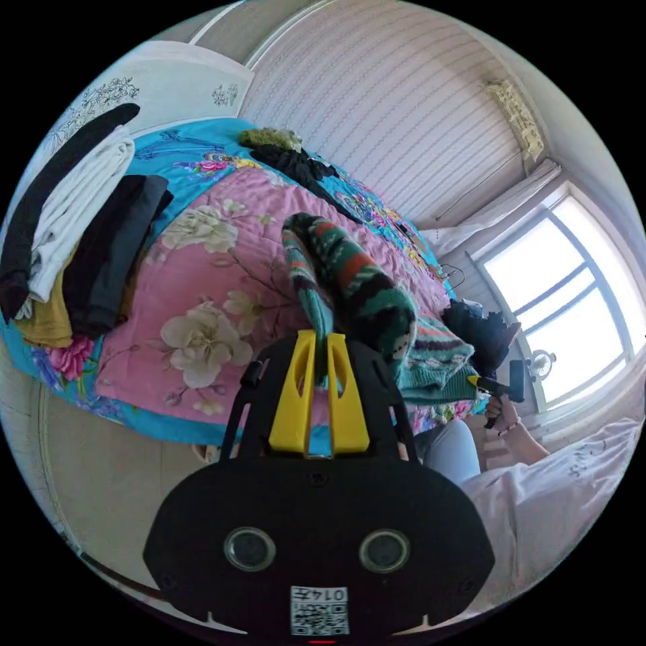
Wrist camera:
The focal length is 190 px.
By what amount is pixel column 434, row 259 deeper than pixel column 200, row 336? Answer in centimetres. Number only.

141.8

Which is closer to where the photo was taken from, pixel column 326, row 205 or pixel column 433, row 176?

pixel column 326, row 205

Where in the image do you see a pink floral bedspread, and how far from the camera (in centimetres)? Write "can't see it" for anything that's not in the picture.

column 202, row 269, 28.3 cm

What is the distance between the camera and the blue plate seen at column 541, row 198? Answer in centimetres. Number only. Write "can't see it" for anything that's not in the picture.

can't see it

